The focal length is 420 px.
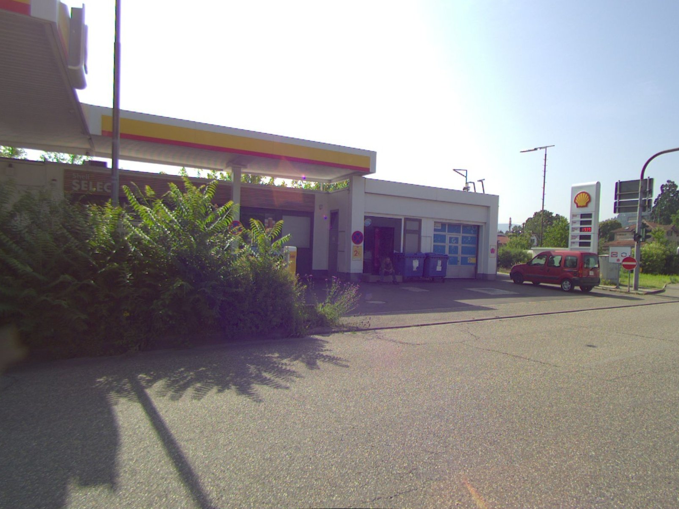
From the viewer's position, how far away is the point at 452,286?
54.5 ft

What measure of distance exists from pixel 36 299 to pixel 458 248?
19185mm

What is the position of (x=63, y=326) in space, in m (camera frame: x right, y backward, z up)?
(-3.90, -5.99, -0.98)

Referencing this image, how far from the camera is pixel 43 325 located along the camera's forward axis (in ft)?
19.1

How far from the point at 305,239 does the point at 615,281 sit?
645 inches

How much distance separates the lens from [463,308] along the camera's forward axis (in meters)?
11.5

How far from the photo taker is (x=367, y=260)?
1892 cm

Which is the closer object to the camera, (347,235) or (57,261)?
(57,261)

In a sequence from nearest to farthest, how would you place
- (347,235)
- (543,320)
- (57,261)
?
(57,261)
(543,320)
(347,235)

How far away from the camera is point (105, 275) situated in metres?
6.53

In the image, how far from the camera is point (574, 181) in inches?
859

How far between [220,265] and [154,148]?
434 inches

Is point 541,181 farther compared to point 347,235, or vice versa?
point 541,181

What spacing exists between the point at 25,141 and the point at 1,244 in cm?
1162

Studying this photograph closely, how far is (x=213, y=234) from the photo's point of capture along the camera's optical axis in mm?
7985

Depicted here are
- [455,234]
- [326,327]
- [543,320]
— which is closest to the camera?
[326,327]

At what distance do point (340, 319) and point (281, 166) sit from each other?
11.1 metres

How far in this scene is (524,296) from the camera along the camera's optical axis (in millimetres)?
15091

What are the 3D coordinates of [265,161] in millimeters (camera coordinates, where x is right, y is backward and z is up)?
(-3085, -17485, 3701)

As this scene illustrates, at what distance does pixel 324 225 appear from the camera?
20233mm

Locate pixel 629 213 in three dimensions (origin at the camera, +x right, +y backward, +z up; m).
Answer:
(14.27, -20.26, 1.95)

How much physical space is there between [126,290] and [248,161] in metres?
11.9

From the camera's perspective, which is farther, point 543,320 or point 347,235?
point 347,235
